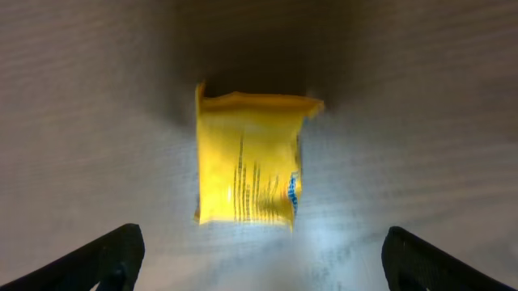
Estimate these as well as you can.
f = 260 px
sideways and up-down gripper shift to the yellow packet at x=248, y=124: 0.00 m to the left, then 0.03 m up.
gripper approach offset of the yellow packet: 0.04 m.
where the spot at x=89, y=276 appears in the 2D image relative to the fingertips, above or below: Below.
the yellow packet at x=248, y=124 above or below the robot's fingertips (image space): Above.
